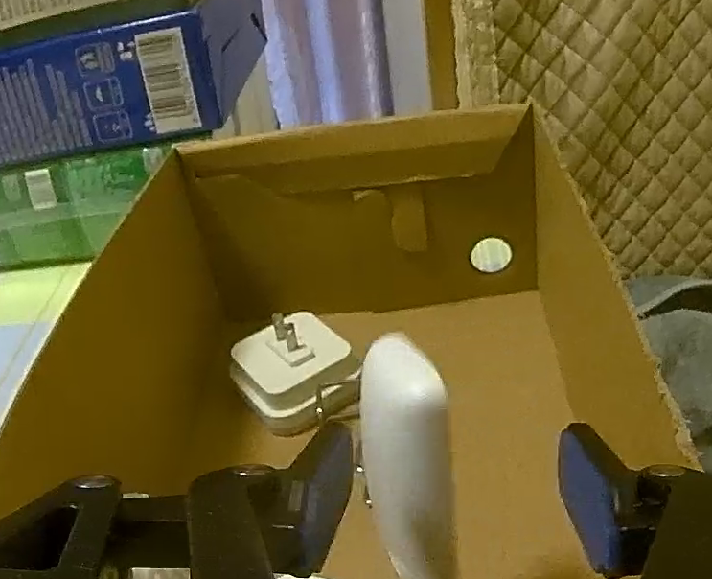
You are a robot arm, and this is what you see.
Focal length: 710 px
1. The surface at 666,121 is it farther from camera than the surface at 433,341?
yes
2. The surface at 522,136 is it farther from camera than the surface at 577,445?
yes
3. The surface at 580,166 is it farther from camera than the surface at 63,171?
yes
